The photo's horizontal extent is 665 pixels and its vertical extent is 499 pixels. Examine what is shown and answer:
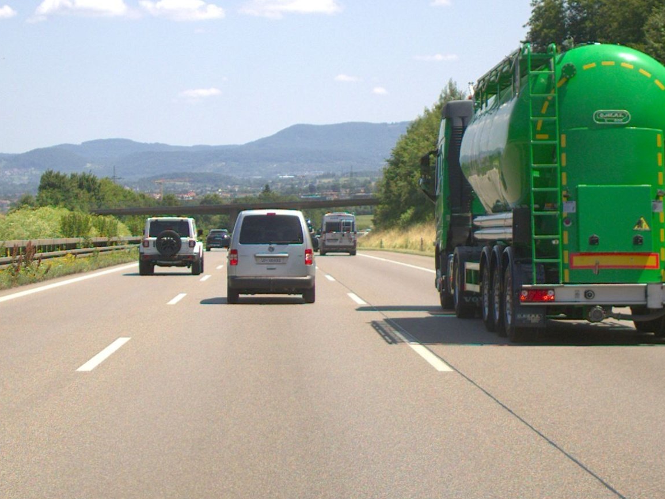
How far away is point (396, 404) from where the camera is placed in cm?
1653

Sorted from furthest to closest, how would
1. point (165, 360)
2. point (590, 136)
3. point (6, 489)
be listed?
point (590, 136) > point (165, 360) > point (6, 489)

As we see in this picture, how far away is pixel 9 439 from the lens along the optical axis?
13.6 m

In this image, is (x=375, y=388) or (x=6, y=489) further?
(x=375, y=388)

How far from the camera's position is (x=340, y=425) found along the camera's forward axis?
584 inches

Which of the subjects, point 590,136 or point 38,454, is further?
point 590,136

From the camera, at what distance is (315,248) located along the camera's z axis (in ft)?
121

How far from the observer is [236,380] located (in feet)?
62.1

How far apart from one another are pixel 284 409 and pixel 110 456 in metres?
3.54

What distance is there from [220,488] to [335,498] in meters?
0.79

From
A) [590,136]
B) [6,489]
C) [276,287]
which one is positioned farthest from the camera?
[276,287]

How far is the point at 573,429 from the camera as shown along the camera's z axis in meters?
14.7

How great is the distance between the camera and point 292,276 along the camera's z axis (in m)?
36.6

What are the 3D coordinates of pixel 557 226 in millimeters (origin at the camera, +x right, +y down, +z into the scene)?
(2726, -281, 24056)

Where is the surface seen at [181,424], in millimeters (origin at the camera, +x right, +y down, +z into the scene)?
(-1130, 1301, 14768)

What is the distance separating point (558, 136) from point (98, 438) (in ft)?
37.8

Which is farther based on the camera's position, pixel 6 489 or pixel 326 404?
pixel 326 404

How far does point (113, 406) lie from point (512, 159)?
12180mm

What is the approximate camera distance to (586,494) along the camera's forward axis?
11.2m

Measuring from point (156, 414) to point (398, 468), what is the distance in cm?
378

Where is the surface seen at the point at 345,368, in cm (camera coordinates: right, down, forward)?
(14, 122, 2053)

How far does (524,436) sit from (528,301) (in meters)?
11.7

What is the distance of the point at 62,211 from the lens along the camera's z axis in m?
71.6
